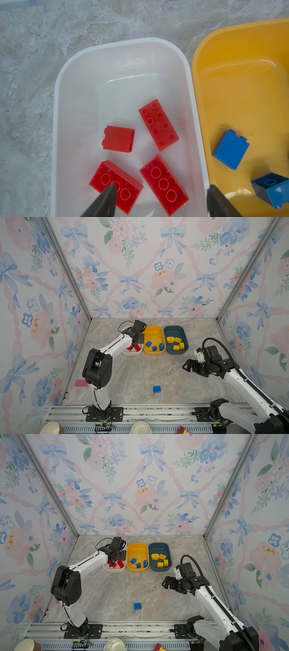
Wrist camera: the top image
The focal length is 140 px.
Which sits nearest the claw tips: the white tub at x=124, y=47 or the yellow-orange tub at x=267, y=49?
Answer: The white tub
